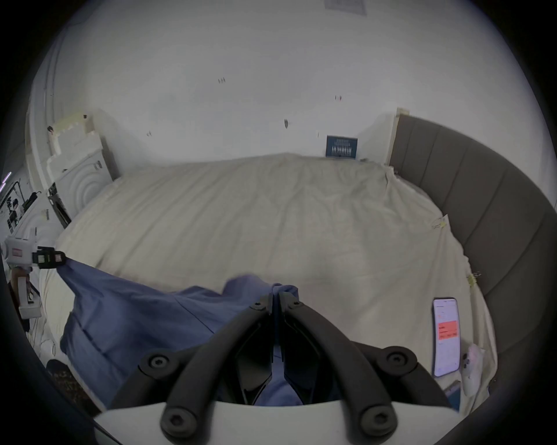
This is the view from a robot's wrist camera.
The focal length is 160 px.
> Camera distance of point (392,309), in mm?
About 213 mm.
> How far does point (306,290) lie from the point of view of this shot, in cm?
About 26.8 cm.
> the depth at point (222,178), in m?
About 0.635 m.
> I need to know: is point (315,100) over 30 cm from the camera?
Yes.
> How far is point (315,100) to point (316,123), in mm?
About 126 mm.
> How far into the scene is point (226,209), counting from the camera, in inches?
About 18.0 in.
